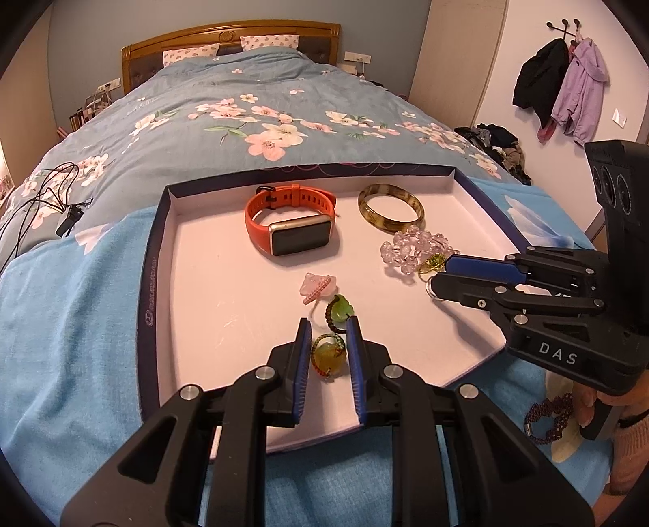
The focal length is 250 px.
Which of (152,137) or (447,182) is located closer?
(447,182)

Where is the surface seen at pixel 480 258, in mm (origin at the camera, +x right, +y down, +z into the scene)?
(103, -2, 146)

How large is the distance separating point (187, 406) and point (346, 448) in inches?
3.18

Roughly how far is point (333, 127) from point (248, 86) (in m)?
0.558

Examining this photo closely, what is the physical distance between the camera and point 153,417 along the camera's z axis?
2.00 inches

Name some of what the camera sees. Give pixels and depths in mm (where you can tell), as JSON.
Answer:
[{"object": "clear bead bracelet", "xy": [417, 247]}, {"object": "orange smartwatch", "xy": [290, 219]}, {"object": "amber ring", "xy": [329, 356]}, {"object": "floral duvet", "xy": [243, 113], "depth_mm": 477}, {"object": "pink ring", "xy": [321, 286]}, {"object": "green ring", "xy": [339, 309]}]

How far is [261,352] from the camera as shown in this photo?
124 millimetres

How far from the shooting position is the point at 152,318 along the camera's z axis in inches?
4.08

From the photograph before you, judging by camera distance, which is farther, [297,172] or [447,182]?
[447,182]

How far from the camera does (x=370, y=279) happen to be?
0.166 metres

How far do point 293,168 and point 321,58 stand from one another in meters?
2.034

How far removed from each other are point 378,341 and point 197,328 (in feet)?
0.345

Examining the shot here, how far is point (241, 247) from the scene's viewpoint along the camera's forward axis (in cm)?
16.8

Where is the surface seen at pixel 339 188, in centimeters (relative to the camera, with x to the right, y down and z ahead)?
(1.1, -6.5, 21.7)

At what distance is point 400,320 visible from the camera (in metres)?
0.149

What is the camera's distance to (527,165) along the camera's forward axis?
115.4cm

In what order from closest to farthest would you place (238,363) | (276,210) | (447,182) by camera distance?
(238,363), (276,210), (447,182)

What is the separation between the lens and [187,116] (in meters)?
0.419
